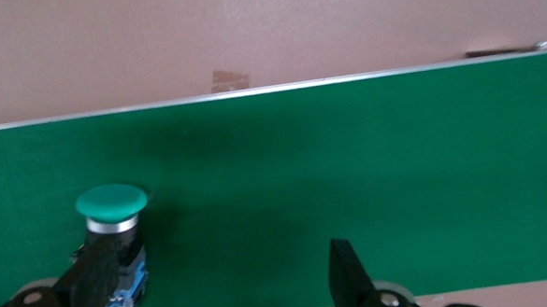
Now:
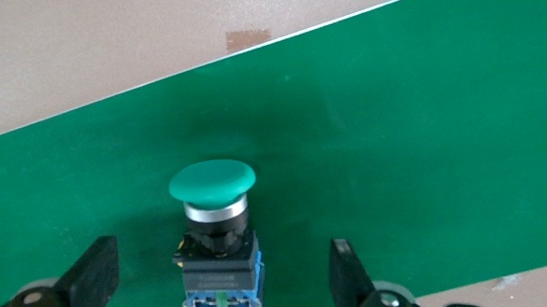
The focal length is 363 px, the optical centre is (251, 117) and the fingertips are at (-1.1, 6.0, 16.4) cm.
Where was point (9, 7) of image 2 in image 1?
[33, 15]
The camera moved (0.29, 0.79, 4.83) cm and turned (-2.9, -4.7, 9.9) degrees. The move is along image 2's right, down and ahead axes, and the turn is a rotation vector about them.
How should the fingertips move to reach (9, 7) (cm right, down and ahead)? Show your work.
Same point in image 1: (33, 15)
Lens distortion: small
Without the rotation = (33, 15) rotated by (2.9, 4.7, -9.9) degrees = (54, 36)
Parallax in x = 54 - 9 = 45 px
Pixels from centre = 54 - 251 = -197 px
Depth = (focal length · move right - pixels from centre · move ahead) / parallax = (363 · 0.29 - (-197) · 4.83) / 45 = (105.27 - (-951.51)) / 45 = 1056.78 / 45 = 23.5 cm
Right of the camera ≈ -15.8 cm
Down from the camera ≈ -7.2 cm
Offset = (right, down, depth) - fingertips = (-15.8, -7.2, 23.5) - (-1.1, 6.0, 16.4) = (-14.7, -13.2, 7.1) cm
Would closing now pinch that exact spot? no
